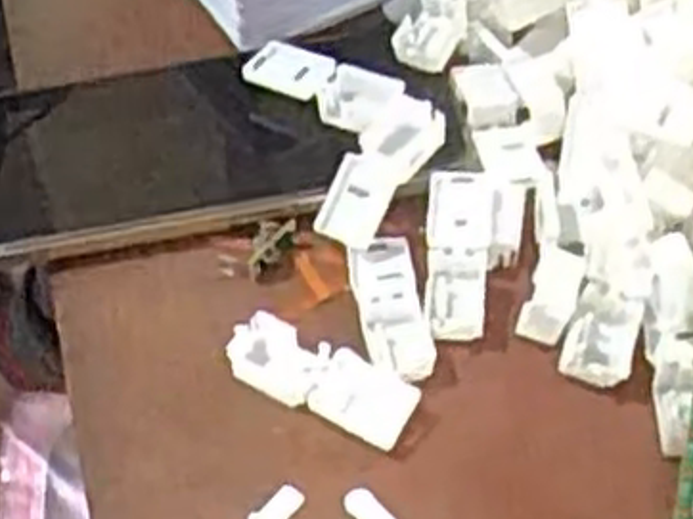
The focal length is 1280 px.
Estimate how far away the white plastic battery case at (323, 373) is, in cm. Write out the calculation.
Endpoints: (230, 335), (409, 421)
Actual size: about 5.8 cm
Apparent size = sqrt((409 - 230)^2 + (421 - 335)^2) = 199 px
Distance from the camera = focal length * actual size / apparent size = 1280 * 5.8 / 199 = 37.3 cm
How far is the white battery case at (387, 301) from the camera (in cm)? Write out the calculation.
Endpoints: (374, 239), (413, 384)
Actual size: about 4.6 cm
Apparent size = sqrt((413 - 374)^2 + (384 - 239)^2) = 150 px
Distance from the camera = focal length * actual size / apparent size = 1280 * 4.6 / 150 = 39.3 cm
